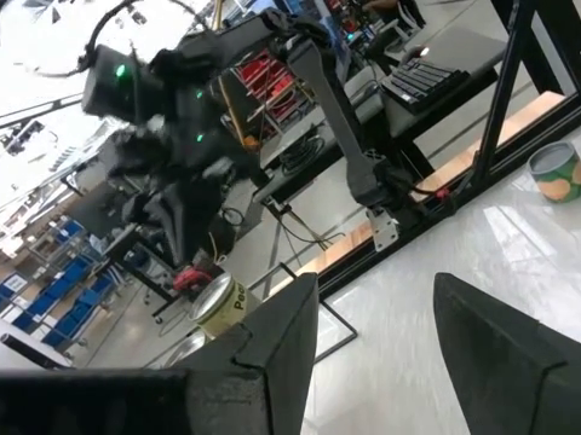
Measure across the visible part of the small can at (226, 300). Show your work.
Actual size ≈ 6.1 cm
Edges: (201, 326), (242, 285)
Apparent size = √((242 - 201)² + (326 - 285)²) = 58 px
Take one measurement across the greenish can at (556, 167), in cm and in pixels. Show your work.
Actual size ≈ 8.2 cm
Edges: (545, 146), (573, 198)
Apparent size = √((573 - 545)² + (198 - 146)²) = 59 px
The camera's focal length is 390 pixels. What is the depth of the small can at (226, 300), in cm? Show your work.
Depth = focal length × actual size / apparent size = 390 × 6.1 / 58 = 41.0 cm
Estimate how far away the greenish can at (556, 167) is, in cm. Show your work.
Depth = focal length × actual size / apparent size = 390 × 8.2 / 59 = 54.2 cm
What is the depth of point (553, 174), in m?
0.513
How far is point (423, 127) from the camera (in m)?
1.001
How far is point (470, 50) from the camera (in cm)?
106.2
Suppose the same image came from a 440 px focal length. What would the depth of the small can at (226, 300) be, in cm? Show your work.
Depth = focal length × actual size / apparent size = 440 × 6.1 / 58 = 46.3 cm
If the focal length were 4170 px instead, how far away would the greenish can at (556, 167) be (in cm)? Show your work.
Depth = focal length × actual size / apparent size = 4170 × 8.2 / 59 = 579.6 cm
